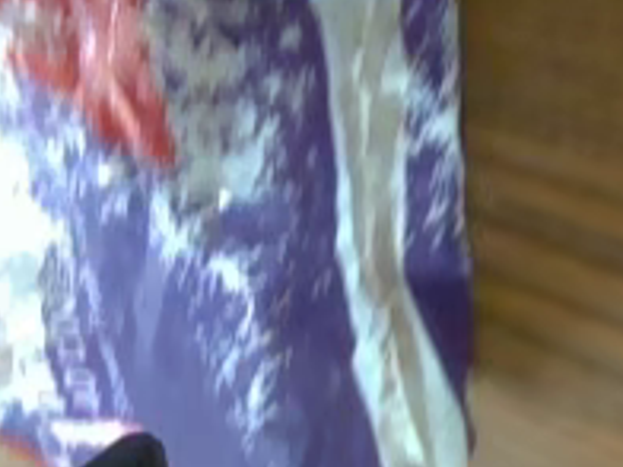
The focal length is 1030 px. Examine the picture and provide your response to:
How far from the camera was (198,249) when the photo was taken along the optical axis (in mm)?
121

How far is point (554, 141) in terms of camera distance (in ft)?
0.489

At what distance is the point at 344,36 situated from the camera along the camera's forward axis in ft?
0.383

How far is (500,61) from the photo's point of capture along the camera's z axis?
150 millimetres

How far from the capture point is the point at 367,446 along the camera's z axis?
0.137 m

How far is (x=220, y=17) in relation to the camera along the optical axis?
0.110 meters

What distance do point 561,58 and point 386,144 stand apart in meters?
0.034

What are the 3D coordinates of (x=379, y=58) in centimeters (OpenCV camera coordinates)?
(0.8, -2.1, 12.1)

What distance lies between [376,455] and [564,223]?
45 mm

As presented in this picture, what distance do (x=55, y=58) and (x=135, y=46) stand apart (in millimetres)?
15

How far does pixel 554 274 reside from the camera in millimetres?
160

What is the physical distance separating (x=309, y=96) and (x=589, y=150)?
0.049 metres

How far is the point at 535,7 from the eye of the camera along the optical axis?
14.2 cm

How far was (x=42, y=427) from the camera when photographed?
0.157m

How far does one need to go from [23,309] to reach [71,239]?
0.063ft

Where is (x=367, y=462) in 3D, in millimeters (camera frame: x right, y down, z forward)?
(8, 29, 137)

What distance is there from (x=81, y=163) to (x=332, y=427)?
4.4 centimetres

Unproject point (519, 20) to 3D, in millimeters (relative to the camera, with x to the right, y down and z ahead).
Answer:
(30, -31, 145)
